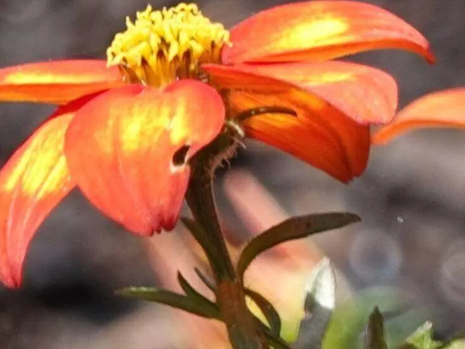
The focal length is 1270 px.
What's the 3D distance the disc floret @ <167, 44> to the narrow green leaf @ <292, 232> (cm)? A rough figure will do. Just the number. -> 2
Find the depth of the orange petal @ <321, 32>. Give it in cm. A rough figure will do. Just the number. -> 9
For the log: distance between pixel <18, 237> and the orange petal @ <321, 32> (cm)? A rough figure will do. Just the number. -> 3
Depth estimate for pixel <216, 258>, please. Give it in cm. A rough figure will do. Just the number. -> 9
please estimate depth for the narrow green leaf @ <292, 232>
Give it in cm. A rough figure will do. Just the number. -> 9
